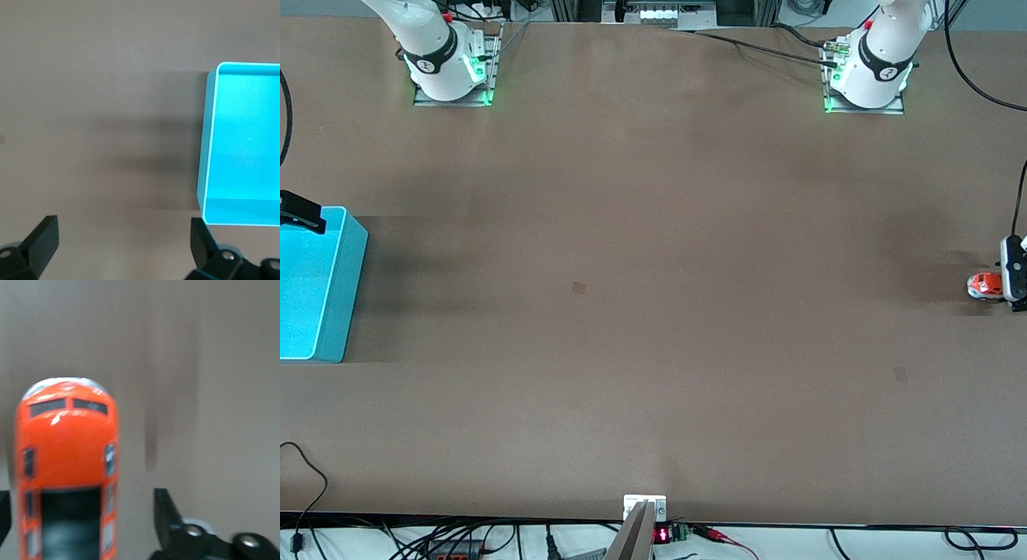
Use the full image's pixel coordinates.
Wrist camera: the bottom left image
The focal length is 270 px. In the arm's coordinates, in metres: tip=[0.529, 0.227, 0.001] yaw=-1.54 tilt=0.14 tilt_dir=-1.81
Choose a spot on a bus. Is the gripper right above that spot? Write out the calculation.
Bus: pixel (66, 461)
Going straight down, the gripper lands at: (83, 497)
Offset right in the picture ~ -0.009 m
Offset up in the picture ~ 0.036 m
Picture right, in the arm's axes = (cos(yaw), sin(yaw)) = (cos(-1.54), sin(-1.54)) = (0.031, -1.000)
Picture up, in the arm's axes = (-sin(yaw), cos(yaw)) = (1.000, 0.031)
Move = offset right * picture right + offset up * picture up = -0.009 * (0.031, -1.000) + 0.036 * (1.000, 0.031) = (0.036, 0.010) m
Goal = tip + move = (0.529, 0.227) + (0.036, 0.010) = (0.565, 0.237) m
Length of the move = sqrt(0.036**2 + 0.010**2) = 0.037 m
Lined up (within 0.02 m)? 0.037 >= 0.02, so no
